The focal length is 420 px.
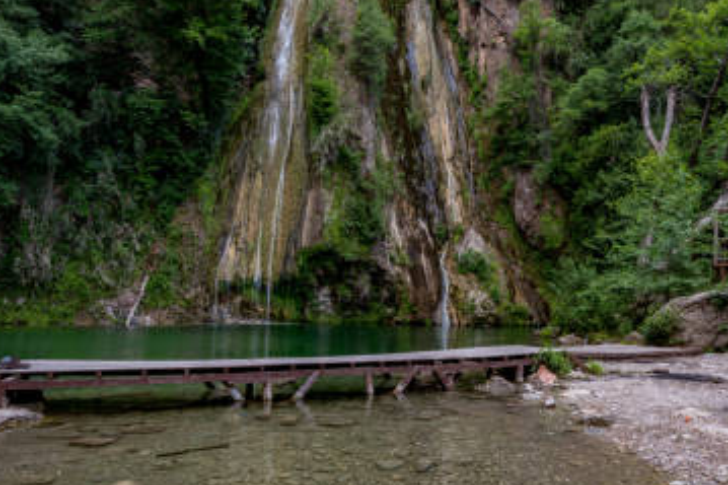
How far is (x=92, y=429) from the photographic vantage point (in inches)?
248

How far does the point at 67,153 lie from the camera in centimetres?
2248

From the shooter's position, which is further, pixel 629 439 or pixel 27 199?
pixel 27 199

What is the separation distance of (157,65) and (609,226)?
23.2 m

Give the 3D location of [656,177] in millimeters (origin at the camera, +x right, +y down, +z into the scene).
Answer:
(10862, -2372, 14185)

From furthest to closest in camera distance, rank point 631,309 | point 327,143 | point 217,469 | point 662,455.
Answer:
point 327,143
point 631,309
point 217,469
point 662,455

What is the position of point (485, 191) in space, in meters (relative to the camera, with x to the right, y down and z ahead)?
(7.88, -3.04, 25.61)

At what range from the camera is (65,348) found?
12.7 m

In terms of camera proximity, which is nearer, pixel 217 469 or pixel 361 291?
pixel 217 469

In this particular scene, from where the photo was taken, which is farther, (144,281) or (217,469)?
(144,281)

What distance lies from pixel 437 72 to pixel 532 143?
24.4 feet

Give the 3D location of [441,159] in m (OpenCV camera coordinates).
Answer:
(4.80, -4.66, 24.37)

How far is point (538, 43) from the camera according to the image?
2449 cm

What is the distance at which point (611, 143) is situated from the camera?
1937 cm

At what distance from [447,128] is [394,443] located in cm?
2312

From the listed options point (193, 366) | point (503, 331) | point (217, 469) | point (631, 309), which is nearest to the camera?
point (217, 469)

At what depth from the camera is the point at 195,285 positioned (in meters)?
22.2

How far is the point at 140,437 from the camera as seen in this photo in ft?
19.1

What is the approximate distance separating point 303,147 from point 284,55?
18.9 ft

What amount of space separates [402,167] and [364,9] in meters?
8.16

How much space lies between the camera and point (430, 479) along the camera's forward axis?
382 centimetres

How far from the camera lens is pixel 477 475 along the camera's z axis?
12.5ft

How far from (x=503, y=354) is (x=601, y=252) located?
14970 mm
